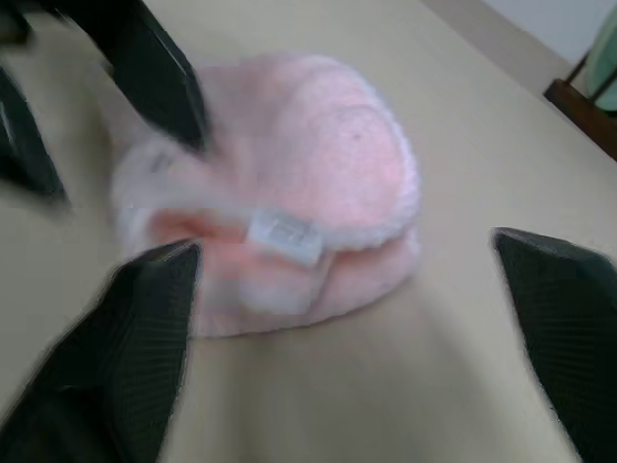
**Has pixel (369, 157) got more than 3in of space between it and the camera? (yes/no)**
yes

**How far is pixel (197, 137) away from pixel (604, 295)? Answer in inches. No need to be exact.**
approximately 5in

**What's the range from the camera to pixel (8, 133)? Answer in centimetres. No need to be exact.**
approximately 10cm

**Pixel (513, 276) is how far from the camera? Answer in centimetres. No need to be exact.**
approximately 10cm

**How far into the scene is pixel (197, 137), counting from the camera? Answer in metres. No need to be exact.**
approximately 0.15m

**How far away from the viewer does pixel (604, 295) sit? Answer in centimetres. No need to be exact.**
approximately 7cm

